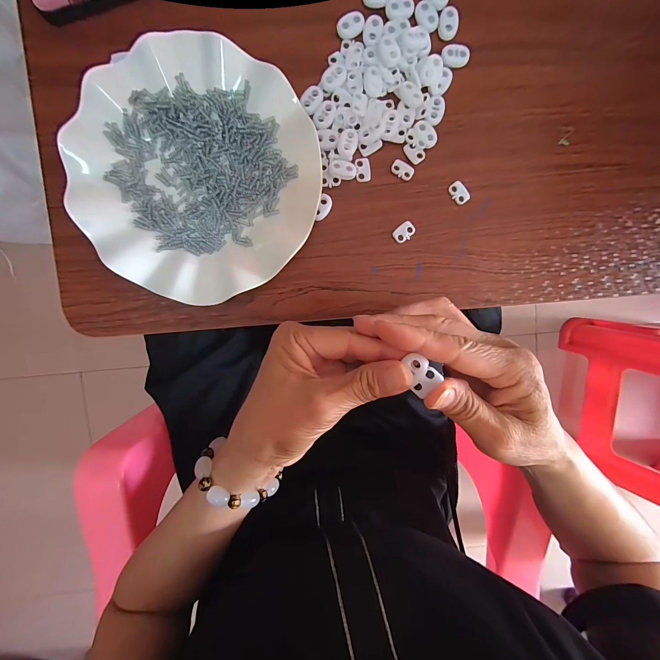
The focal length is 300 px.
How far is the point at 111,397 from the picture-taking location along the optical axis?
2.821ft

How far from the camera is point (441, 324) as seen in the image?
0.187 m

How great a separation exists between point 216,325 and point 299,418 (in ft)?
0.454

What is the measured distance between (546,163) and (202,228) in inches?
11.70

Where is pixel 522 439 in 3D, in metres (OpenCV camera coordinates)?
(0.111, 0.063, 0.176)

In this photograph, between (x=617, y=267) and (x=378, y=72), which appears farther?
(x=617, y=267)

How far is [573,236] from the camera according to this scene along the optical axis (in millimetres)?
271

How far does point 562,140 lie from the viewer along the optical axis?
0.852 ft

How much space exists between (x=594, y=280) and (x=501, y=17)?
0.234m

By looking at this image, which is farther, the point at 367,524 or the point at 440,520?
the point at 440,520

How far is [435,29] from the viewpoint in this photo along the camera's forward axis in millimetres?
246

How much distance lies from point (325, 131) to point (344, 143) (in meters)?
0.021

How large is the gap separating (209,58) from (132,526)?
42.5 cm

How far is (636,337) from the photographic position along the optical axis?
672 mm

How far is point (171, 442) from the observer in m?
0.375

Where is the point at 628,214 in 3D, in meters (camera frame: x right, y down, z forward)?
(0.268, -0.103, 0.272)

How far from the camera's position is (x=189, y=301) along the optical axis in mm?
234

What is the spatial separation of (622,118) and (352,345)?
320 millimetres

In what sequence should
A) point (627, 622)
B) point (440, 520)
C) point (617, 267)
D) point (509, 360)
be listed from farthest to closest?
point (440, 520), point (617, 267), point (627, 622), point (509, 360)

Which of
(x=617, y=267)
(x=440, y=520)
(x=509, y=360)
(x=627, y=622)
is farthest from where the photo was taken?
(x=440, y=520)

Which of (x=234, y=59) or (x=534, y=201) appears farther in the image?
(x=534, y=201)

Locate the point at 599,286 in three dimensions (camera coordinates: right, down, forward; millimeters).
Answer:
(243, -40, 274)

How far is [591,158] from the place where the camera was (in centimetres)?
26.4
